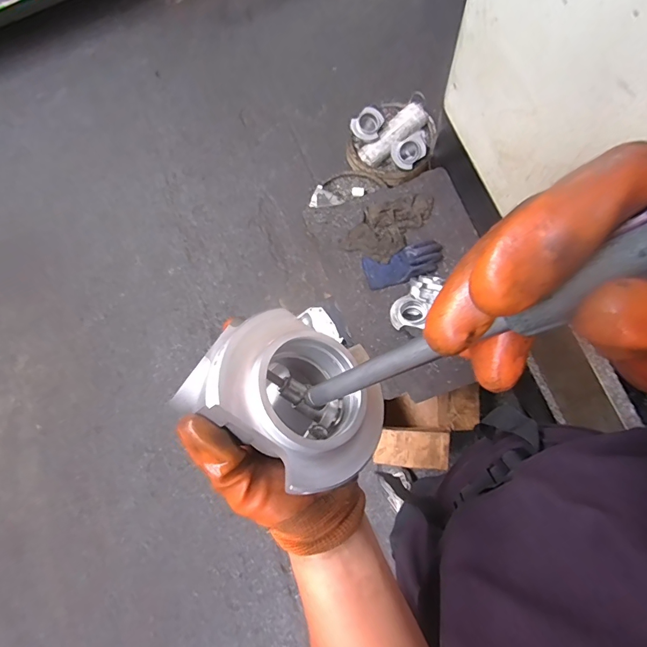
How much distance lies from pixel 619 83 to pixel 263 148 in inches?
72.32

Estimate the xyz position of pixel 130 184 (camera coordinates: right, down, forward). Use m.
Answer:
(-1.021, -0.737, 2.203)

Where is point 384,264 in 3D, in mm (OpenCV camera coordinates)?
(179, -174, 1224)

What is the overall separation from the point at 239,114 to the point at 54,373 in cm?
161.4

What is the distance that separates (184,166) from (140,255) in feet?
1.74

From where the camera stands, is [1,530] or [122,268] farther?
[122,268]

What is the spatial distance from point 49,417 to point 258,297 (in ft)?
3.43

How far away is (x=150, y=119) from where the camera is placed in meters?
2.32

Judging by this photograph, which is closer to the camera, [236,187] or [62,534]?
[62,534]

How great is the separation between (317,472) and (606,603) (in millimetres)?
188

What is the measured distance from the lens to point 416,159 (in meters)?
1.57

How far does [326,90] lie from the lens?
2.24m

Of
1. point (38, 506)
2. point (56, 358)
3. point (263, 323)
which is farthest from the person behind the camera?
point (56, 358)

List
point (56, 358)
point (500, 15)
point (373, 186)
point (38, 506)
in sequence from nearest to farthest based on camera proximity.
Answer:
point (500, 15) → point (373, 186) → point (38, 506) → point (56, 358)

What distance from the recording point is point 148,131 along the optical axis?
2.29 metres

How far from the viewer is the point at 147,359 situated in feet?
6.25

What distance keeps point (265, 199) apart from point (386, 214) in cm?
93.3

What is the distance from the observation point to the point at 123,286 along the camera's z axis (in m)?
2.02

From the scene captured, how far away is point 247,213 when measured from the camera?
6.659ft

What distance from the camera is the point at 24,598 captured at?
1.65m

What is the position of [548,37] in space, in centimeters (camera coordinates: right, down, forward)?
(38.3, -48.7, 70.9)

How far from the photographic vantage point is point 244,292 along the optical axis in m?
1.95

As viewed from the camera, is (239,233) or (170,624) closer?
(170,624)
